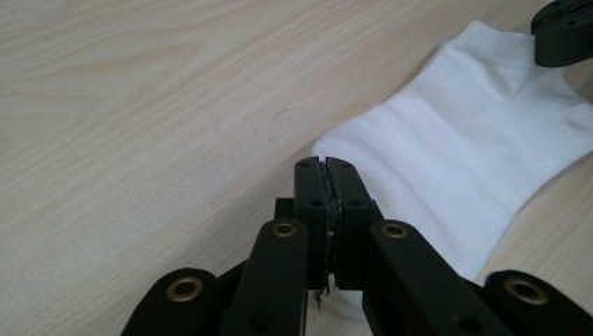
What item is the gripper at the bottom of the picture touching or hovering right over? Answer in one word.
Sock
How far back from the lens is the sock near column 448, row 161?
0.144 m.
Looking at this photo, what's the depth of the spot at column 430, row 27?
0.196 m.
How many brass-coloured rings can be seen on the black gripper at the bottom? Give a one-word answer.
Four
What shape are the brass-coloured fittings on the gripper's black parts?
They are round rings with a hole in the middle.
